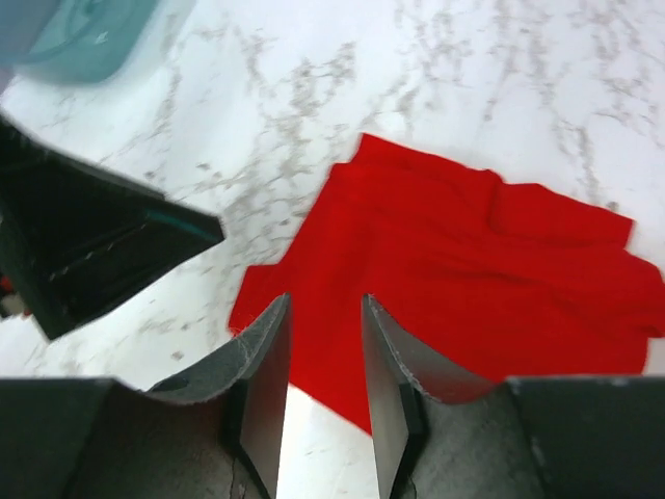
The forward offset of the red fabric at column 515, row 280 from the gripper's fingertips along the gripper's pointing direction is 84 mm.
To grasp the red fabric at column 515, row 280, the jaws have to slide right.
